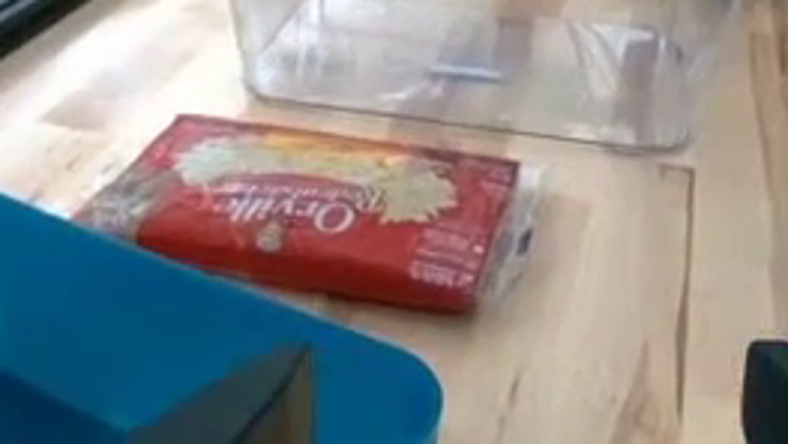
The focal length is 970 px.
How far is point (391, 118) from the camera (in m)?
0.471
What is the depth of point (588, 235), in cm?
40.5
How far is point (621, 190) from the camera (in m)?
0.435
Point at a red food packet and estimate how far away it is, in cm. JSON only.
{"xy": [310, 211], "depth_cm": 36.8}
